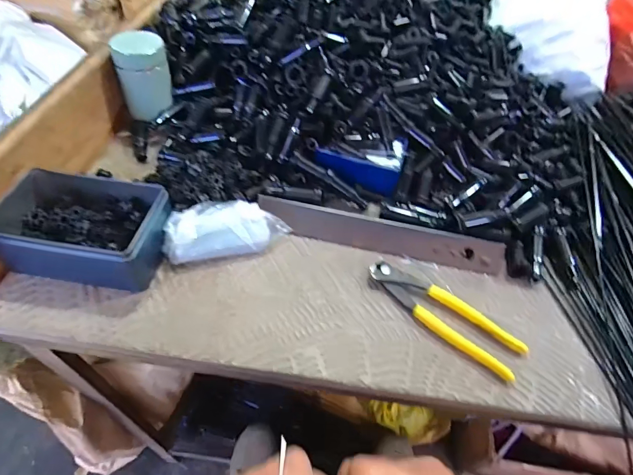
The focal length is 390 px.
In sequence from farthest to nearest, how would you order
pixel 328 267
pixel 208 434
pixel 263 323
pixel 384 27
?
pixel 208 434 → pixel 384 27 → pixel 328 267 → pixel 263 323

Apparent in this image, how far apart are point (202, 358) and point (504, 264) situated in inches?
13.42

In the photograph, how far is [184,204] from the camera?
1.433ft

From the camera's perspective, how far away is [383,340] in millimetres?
381

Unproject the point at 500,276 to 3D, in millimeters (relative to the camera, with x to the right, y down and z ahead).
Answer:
(209, 44, 443)

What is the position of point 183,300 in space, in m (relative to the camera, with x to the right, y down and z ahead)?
(-0.135, 0.064, 0.395)

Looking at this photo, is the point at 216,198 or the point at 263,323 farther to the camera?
the point at 216,198

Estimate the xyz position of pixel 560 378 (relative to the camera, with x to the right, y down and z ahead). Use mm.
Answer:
(237, 137, 380)

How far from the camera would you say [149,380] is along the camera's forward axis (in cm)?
62.2

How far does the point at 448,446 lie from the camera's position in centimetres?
102.3

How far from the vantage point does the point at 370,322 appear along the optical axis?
1.288ft

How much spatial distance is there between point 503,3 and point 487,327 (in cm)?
55.6

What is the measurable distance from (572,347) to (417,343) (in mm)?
165

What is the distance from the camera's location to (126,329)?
0.371 m

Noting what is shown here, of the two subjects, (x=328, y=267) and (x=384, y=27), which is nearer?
(x=328, y=267)

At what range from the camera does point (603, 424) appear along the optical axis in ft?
1.153

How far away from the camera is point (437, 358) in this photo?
0.376 metres

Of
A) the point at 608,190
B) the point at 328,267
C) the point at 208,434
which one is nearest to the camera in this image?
the point at 328,267

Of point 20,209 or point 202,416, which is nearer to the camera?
point 20,209

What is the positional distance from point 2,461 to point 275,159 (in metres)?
1.066

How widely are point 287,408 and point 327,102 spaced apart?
0.813 meters

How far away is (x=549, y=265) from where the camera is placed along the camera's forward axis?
0.459 m

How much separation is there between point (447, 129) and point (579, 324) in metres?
0.276
